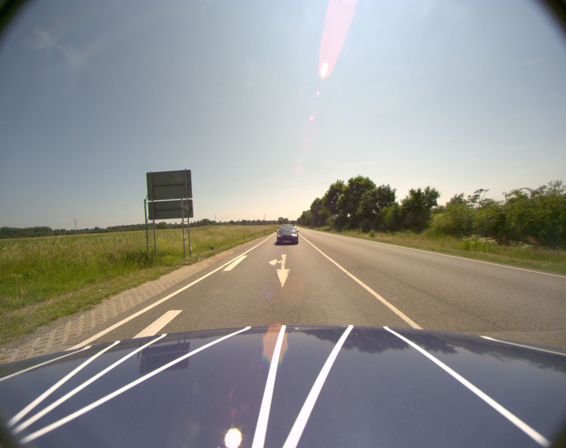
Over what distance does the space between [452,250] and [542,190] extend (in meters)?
4.88

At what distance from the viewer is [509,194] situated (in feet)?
37.7

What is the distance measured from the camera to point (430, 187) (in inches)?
803

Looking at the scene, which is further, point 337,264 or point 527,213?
point 527,213

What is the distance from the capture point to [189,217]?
9853 mm

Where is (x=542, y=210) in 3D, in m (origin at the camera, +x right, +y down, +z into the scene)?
(12.53, -0.77, 9.62)

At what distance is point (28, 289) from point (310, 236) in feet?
75.2

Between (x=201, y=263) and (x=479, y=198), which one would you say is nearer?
(x=201, y=263)

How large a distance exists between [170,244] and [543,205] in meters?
20.0

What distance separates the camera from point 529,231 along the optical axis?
10.3 m

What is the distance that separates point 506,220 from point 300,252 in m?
10.7

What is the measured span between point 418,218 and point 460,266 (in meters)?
14.4

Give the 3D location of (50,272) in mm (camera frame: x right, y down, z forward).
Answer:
(-7180, 1411, 6109)

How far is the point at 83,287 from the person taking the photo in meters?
5.79

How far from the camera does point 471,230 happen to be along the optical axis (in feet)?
43.5

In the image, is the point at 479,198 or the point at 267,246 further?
the point at 479,198

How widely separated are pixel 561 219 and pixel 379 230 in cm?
1703

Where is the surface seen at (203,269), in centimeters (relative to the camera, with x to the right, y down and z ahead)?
(-314, 168, 777)

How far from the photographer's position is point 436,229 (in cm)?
1571

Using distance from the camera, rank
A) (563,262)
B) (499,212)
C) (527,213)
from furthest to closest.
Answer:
(499,212) → (527,213) → (563,262)

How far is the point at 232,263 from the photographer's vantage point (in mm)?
8697

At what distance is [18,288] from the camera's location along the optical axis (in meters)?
5.29

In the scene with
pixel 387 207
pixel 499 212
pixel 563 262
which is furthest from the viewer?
pixel 387 207
